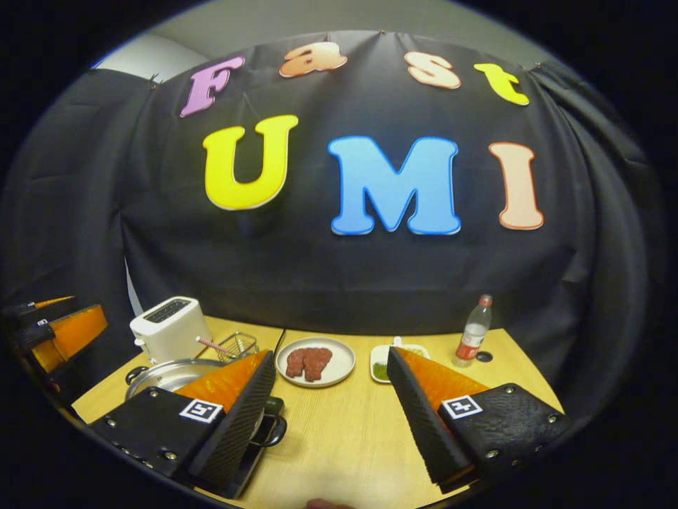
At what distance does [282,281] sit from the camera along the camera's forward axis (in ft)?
2.149

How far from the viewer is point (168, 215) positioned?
63.5 centimetres

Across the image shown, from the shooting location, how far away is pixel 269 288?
66.8cm

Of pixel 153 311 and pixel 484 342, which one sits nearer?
pixel 153 311

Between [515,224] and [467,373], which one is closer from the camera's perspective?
[467,373]

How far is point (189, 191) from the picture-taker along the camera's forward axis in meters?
0.609

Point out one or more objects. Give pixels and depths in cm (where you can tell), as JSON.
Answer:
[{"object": "wire basket", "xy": [237, 345]}, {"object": "divided dish", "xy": [381, 367], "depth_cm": 50.7}, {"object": "bottle", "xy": [473, 332], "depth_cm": 45.0}, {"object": "plate", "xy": [340, 375], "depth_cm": 49.6}, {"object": "white toaster", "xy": [170, 329], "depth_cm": 40.9}, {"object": "pot", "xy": [170, 375], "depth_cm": 33.3}]

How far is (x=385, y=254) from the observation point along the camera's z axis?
0.598 meters

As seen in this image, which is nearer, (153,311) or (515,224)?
(153,311)

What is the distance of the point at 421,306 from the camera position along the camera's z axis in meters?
0.625

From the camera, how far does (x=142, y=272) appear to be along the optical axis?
0.622 metres

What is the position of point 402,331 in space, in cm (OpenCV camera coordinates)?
(20.1, 27.1, 65.7)

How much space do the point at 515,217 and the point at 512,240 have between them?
0.260ft

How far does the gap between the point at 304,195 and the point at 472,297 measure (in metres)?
0.595

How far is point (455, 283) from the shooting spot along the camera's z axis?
59.2 cm

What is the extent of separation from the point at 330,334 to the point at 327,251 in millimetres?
311

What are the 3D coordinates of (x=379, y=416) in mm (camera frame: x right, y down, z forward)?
(92, 382, 356)

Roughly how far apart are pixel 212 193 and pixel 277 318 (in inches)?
19.82
